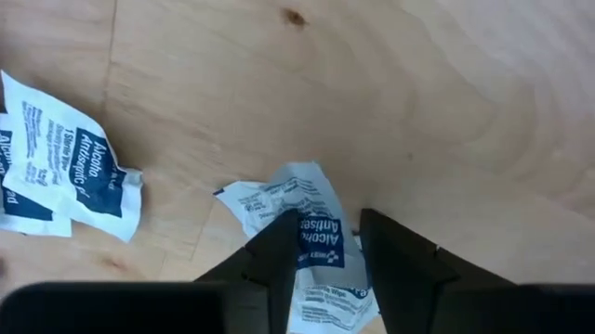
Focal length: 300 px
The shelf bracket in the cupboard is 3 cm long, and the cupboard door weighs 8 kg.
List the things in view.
Antiseptic sachets, wooden surface, black gripper

Would the crumpled sachet at 311,243 be more than 5 centimetres from the camera in this shot?
yes

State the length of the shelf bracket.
The shelf bracket is 3 cm long.

distance from camera to the surface at 329,41 (centimeters)? Use a full sentence.
From where the picture was taken, the surface at 329,41 is about 8 centimetres away.

What's the distance from my viewpoint to the surface at 273,129 (centimeters)? Use a full sentence.
The z-distance from the camera to the surface at 273,129 is 9 centimetres.

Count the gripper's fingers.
There are two gripper fingers.

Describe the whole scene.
White and dark blue alcohol antiseptic sachets lie on a pale wooden surface, some at the left and some near the bottom centre. A black gripper reaches in from the bottom edge, with its fingers around the sachets in the centre.

